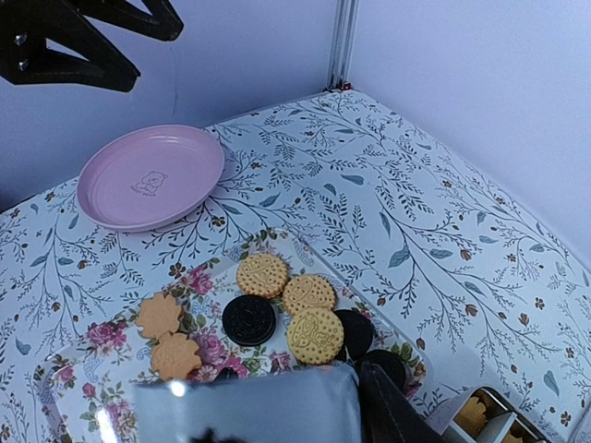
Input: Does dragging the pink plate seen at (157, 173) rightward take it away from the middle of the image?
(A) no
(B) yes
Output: A
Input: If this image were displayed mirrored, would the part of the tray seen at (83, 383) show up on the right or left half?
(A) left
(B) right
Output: B
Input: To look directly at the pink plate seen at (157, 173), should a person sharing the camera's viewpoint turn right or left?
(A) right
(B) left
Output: B
